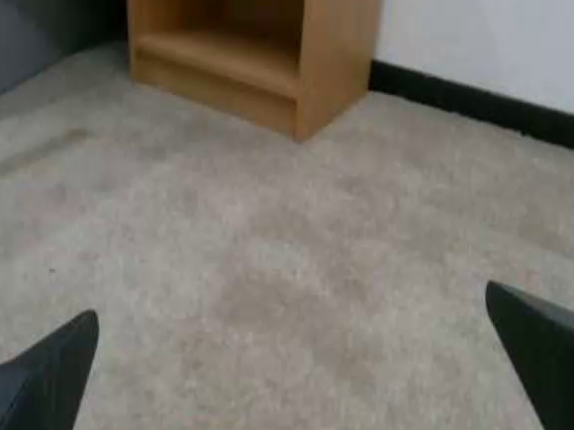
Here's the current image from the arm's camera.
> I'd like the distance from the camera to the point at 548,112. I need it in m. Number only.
0.932
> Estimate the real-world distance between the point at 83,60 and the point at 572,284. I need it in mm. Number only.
966
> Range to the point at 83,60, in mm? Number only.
1061
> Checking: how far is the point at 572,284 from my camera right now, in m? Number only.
0.601
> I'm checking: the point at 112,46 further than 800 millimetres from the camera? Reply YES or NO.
YES.
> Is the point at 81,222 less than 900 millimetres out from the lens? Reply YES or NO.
YES.
